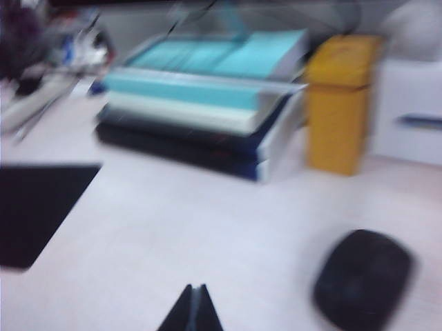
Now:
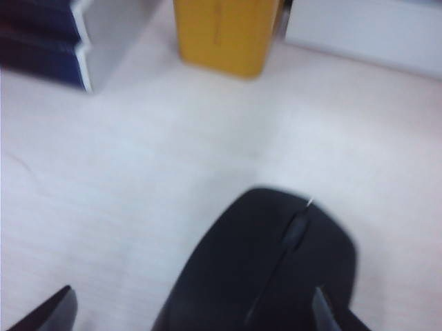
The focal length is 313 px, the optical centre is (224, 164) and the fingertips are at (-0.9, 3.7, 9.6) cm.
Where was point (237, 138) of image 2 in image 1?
[343, 206]
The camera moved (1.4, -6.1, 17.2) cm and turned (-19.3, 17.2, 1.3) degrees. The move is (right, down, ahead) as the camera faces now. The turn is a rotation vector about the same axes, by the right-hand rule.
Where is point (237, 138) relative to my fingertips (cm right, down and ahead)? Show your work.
Same point in image 1: (343, 206)
Lens distortion: small
Corrected for the turn = (343, 206) rotated by (19.3, -17.2, -1.3) degrees = (244, 98)
Parallax in y = 98 − 138 = -40 px
Pixels from centre = 98 − 164 = -66 px
Depth = (focal length × move down − pixels from centre × move ahead) / parallax = (313 × (-6.1) − (-66) × 17.2) / (-40) = (-1909.3 − (-1135.2)) / (-40) = -774.1 / (-40) = 19.4 cm
Right of the camera = (x − centre x) × depth / focal length = (237 − 224) × 19.4 / 313 = 0.8 cm
Down from the camera = (y − centre y) × depth / focal length = (138 − 164) × 19.4 / 313 = -1.6 cm
From the fingertips = (right, down, depth) − fingertips = (0.8, -1.6, 19.4) − (-0.9, 3.7, 9.6) = (1.7, -5.3, 9.8) cm
Between the fingers? no
